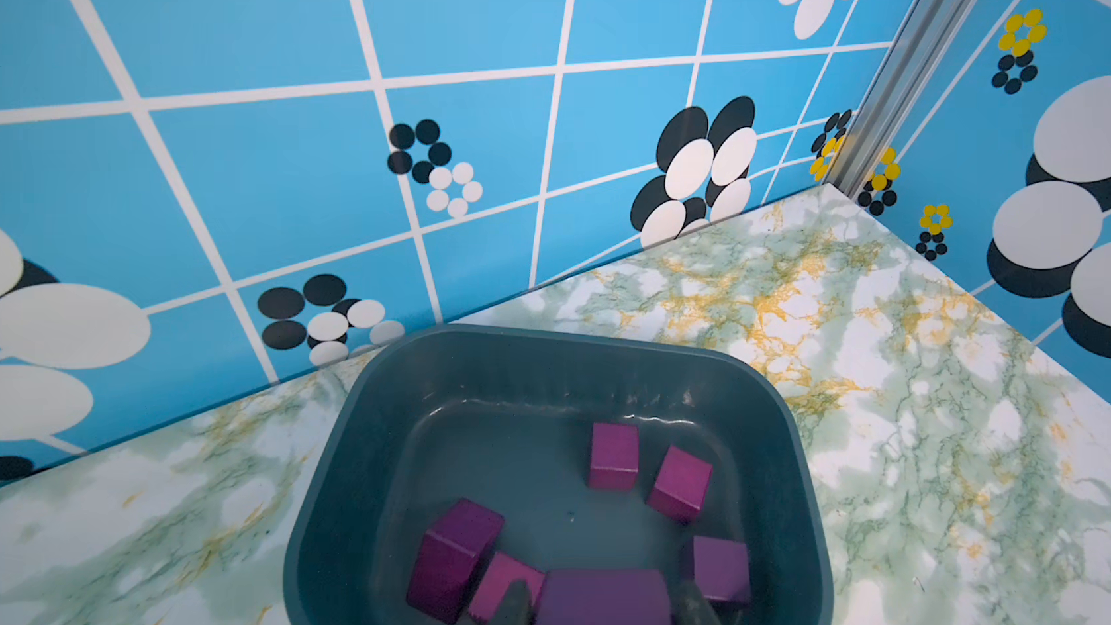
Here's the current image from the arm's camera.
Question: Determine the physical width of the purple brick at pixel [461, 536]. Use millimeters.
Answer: 31 millimeters

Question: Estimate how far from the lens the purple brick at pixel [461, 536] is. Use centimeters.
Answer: 23.5 centimeters

